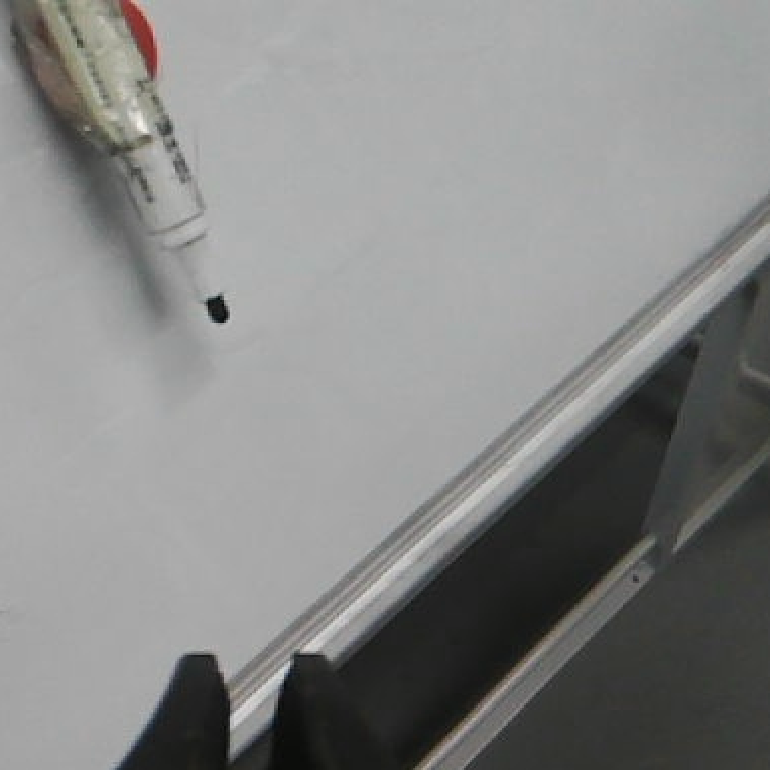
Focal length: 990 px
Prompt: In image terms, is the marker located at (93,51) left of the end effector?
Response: yes

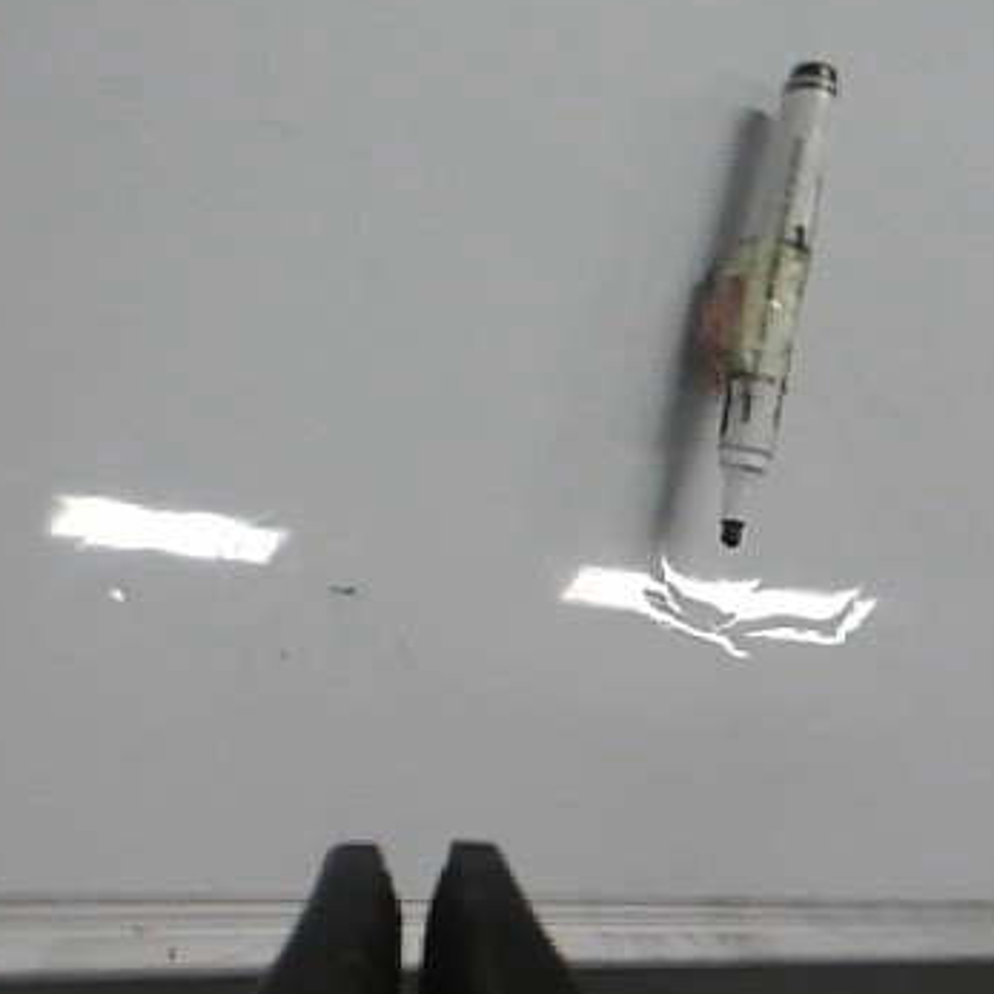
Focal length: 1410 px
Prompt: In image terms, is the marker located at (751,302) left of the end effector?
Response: no

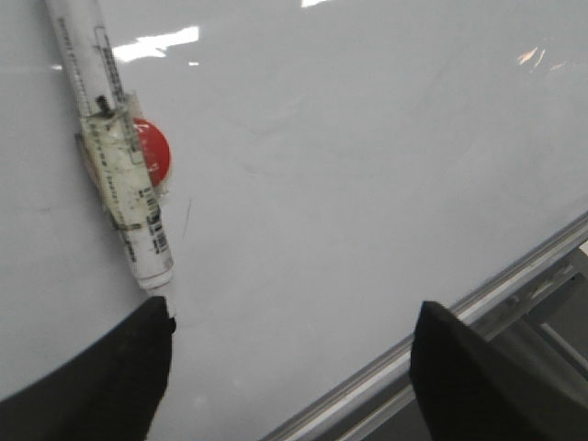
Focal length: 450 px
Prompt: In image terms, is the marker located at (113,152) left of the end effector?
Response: yes

